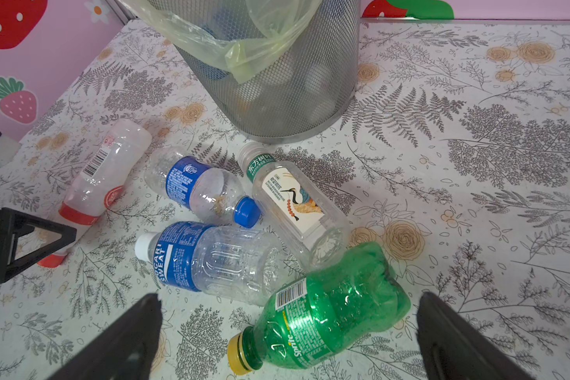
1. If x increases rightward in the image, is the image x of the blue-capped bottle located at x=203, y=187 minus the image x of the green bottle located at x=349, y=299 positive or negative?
negative
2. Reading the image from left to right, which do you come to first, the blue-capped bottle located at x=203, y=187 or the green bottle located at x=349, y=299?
the blue-capped bottle
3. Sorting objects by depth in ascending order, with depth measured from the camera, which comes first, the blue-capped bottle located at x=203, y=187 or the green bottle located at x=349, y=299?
the green bottle
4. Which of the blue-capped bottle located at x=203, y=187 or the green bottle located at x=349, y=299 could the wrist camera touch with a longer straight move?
the blue-capped bottle
